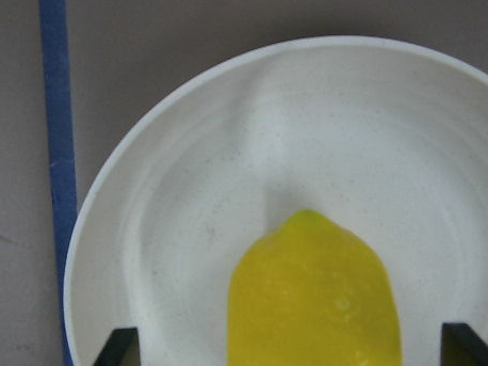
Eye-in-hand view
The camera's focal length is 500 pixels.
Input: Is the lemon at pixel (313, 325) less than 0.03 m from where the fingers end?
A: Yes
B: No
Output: A
